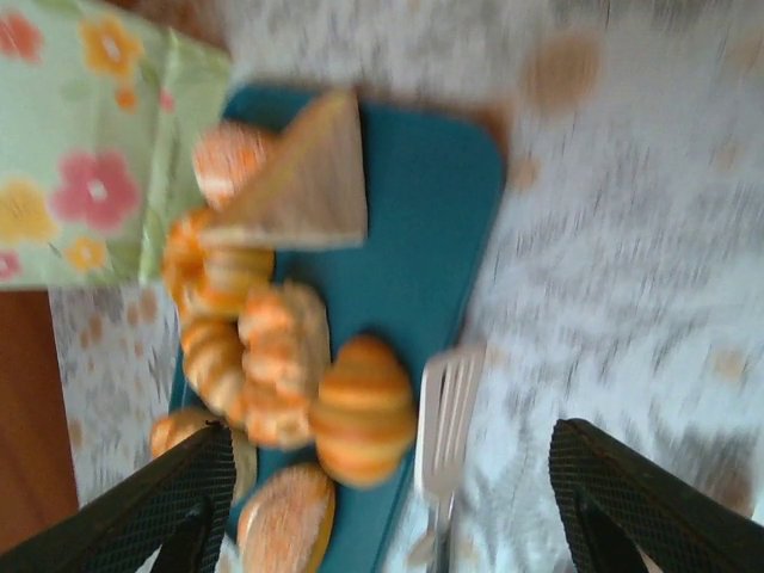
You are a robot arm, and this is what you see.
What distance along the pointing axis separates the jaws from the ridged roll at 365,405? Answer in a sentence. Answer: It's 5 in.
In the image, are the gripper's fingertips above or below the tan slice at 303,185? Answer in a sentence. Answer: The gripper's fingertips appear below the tan slice at 303,185 in the image.
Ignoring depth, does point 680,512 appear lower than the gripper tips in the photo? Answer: Yes.
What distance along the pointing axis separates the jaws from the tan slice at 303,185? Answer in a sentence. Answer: It's 8 in.
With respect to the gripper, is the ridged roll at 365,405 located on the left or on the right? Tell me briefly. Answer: Hmm, left.
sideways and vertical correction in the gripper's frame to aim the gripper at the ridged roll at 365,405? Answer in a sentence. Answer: The gripper should go 1 in left and 4 in down.
